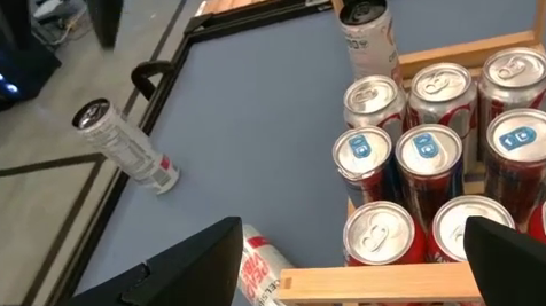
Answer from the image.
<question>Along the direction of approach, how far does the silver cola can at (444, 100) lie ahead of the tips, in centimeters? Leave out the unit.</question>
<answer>23.6</answer>
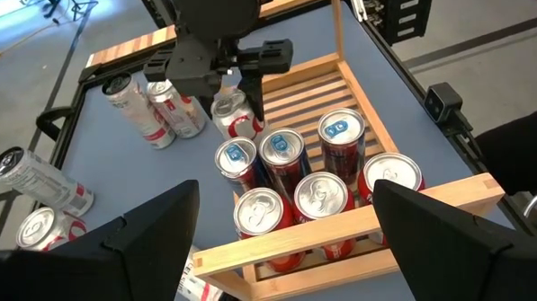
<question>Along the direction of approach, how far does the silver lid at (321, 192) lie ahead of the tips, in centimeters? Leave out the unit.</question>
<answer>16.7</answer>
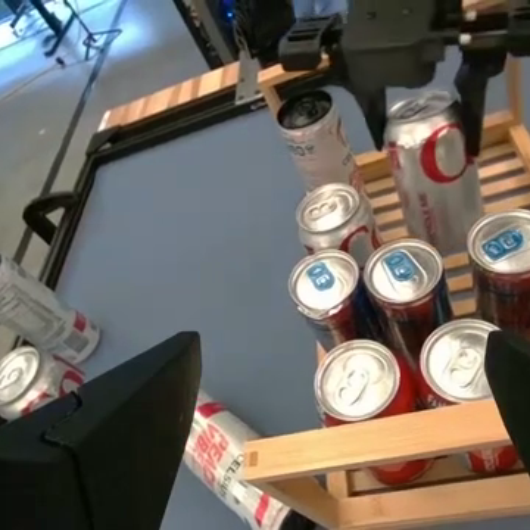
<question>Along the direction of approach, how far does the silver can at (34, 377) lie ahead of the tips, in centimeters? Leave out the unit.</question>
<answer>26.0</answer>
